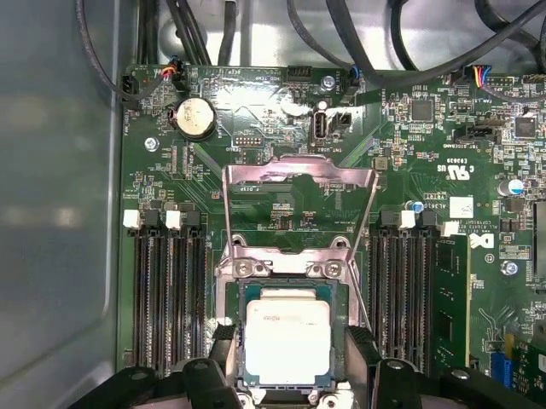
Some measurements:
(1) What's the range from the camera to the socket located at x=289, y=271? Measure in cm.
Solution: 17.6 centimeters
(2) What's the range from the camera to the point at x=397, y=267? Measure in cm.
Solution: 18.0 centimeters
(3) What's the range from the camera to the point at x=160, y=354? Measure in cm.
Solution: 17.8 centimeters
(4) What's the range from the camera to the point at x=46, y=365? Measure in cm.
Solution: 12.6 centimeters
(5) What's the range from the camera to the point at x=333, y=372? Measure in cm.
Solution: 17.8 centimeters
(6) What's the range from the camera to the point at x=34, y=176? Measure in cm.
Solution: 11.8 centimeters
